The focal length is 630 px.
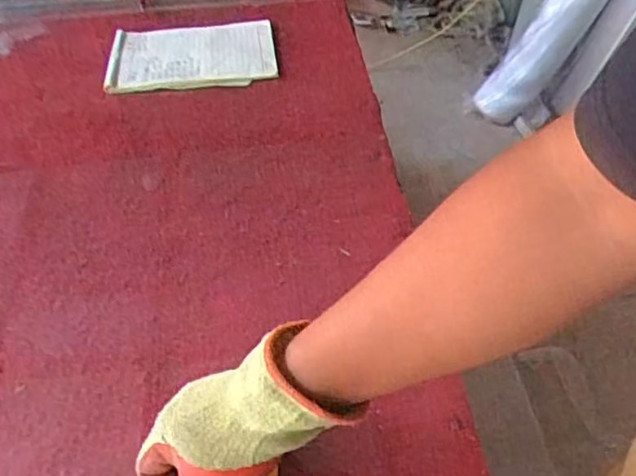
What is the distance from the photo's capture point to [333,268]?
69.7 cm

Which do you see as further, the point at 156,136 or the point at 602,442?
the point at 602,442

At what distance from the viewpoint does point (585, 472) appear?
139.0 cm

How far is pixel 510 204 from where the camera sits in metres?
0.350

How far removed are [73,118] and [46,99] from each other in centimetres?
10.1

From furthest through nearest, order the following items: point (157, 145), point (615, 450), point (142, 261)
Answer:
point (615, 450) → point (157, 145) → point (142, 261)

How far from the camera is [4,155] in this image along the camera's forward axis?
878 mm

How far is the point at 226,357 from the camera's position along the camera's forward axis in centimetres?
61.9

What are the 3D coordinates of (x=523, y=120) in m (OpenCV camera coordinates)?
(0.789, -0.453, 2.405)

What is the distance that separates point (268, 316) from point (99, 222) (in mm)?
262

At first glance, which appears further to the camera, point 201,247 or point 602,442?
point 602,442

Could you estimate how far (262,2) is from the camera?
4.136ft

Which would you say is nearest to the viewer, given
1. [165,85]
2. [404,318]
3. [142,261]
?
[404,318]

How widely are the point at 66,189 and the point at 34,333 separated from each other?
0.235 metres

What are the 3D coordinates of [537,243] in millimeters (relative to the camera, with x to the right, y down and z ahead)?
(122, 3, 346)

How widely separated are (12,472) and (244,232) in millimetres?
342

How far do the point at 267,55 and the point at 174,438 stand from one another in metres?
0.722

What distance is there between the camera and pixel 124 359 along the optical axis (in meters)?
0.619

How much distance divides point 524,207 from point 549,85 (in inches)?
87.11

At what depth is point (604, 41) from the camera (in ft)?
6.492

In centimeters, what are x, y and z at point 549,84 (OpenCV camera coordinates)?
(86.8, -57.5, 234.0)

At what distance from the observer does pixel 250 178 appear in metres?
0.813

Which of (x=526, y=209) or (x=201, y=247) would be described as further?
(x=201, y=247)
